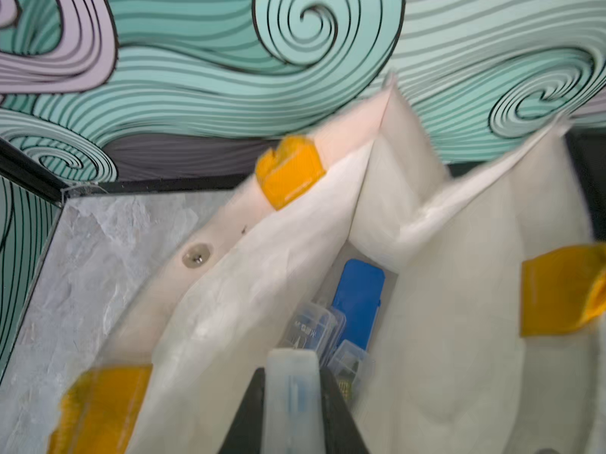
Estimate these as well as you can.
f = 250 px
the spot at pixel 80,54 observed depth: 9.8 inches.
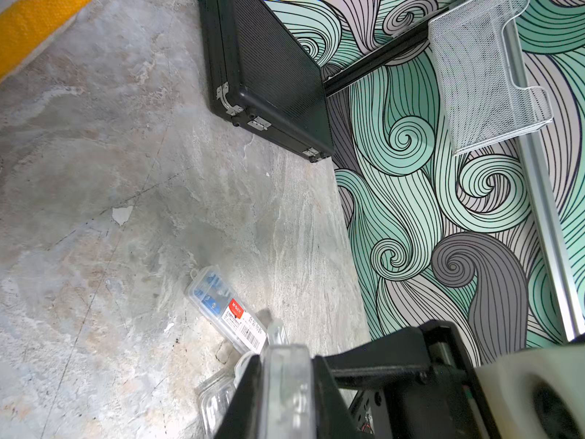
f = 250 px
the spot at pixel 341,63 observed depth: 26.8 inches.
